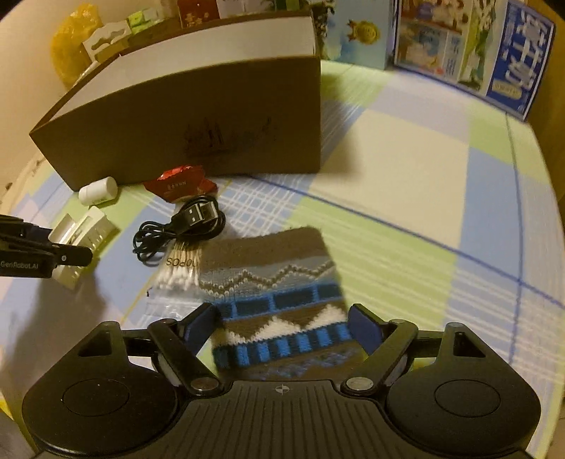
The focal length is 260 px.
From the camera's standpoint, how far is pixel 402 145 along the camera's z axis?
26.0 centimetres

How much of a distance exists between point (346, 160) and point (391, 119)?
0.109m

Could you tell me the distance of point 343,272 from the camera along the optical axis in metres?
0.193

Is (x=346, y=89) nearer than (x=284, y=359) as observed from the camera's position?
No

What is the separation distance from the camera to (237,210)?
23.4 centimetres

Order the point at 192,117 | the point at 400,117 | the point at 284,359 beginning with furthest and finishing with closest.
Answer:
the point at 400,117 > the point at 192,117 > the point at 284,359

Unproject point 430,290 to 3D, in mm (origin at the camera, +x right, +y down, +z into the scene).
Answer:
(113, 35, 176)

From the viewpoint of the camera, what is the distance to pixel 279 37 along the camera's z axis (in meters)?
0.309

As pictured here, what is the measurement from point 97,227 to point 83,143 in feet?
0.318

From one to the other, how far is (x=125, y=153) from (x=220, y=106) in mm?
121

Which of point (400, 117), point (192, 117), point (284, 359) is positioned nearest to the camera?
point (284, 359)

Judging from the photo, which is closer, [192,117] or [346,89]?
[192,117]

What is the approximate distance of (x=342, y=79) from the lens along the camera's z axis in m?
0.354

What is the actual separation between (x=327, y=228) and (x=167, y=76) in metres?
0.178

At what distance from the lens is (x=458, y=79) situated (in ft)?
1.049

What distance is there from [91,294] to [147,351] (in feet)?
0.581

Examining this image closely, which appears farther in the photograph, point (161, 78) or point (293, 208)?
point (293, 208)

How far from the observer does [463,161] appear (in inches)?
9.53

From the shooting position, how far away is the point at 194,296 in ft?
0.602

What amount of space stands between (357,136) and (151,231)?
0.235 m

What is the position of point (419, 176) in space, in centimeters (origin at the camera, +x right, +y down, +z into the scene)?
(13.8, -6.9, 23.5)

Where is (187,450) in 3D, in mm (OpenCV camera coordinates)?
(-17, 38, 35)

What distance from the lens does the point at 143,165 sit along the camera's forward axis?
0.802 feet
